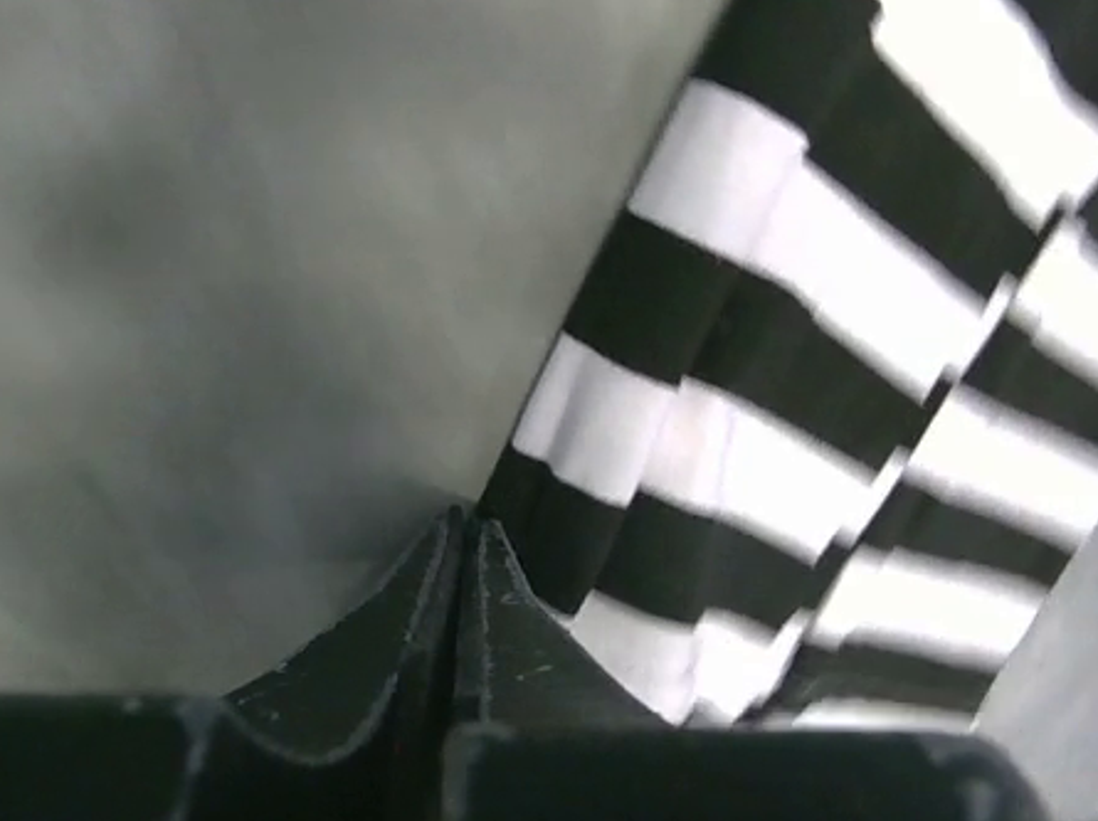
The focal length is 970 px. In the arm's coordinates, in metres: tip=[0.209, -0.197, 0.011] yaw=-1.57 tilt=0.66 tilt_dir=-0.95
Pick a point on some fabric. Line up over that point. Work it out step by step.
Fabric: pixel (958, 213)
Going straight down, the gripper lands at: (451, 524)
Gap right in the image ≈ 0.096 m
Gap up in the image ≈ 0.038 m
Image right, in the arm's axes = (cos(yaw), sin(yaw)) = (cos(-1.57), sin(-1.57)) = (0.001, -1.000)
Image up, in the arm's axes = (-sin(yaw), cos(yaw)) = (1.000, 0.001)
Move = gap right × image right + gap up × image up = 0.096 × (0.001, -1.000) + 0.038 × (1.000, 0.001) = (0.038, -0.096) m
Target = tip + move = (0.209, -0.197) + (0.038, -0.096) = (0.247, -0.293) m
Distance to move = √(0.038² + (-0.096)²) = 0.103 m
Lined up before moving (within 0.02 m)? 0.103 ≥ 0.02, so no
